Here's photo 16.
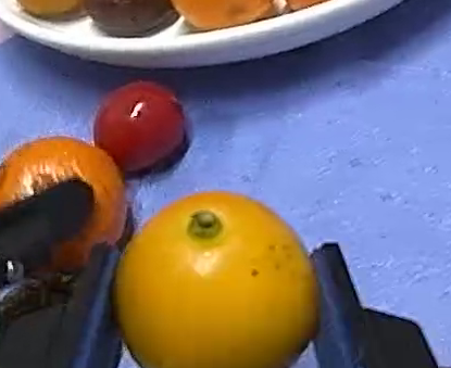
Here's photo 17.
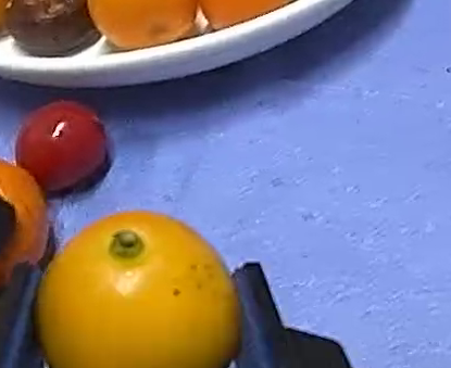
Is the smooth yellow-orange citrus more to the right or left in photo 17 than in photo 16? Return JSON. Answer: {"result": "left"}
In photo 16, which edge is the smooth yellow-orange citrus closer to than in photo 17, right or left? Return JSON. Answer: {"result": "right"}
